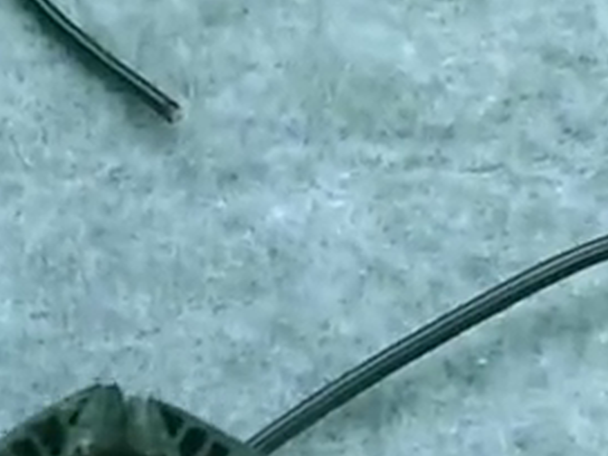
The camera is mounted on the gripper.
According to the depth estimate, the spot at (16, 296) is 6.3 inches from the camera.
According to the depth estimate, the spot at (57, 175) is 6.7 inches from the camera.
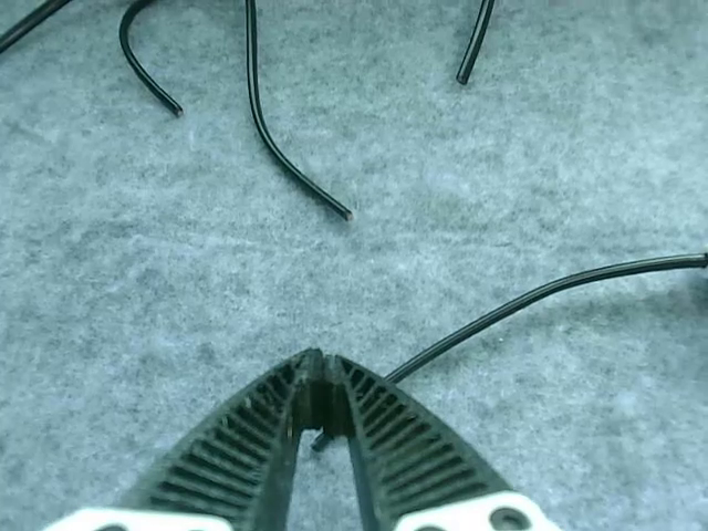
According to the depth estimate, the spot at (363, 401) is 4.1 inches from the camera.
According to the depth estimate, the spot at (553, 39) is 8.3 inches from the camera.
